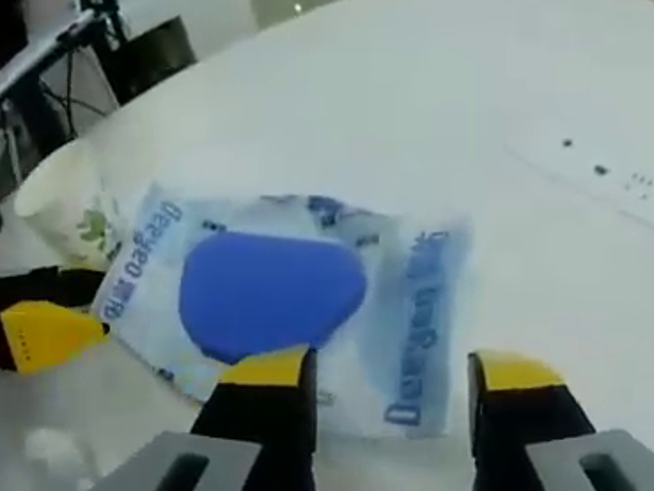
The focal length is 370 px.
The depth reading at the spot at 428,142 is 9.9 in.
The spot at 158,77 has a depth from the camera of 62.3 in.
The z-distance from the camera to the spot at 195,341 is 7.3 in.
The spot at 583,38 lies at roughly 12.2 in from the camera.
